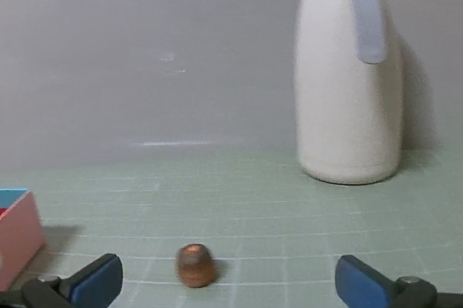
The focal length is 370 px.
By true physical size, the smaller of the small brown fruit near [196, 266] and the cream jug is the small brown fruit.
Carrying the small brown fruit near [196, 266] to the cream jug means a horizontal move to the right in the frame.
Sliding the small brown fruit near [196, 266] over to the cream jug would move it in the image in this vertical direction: up.
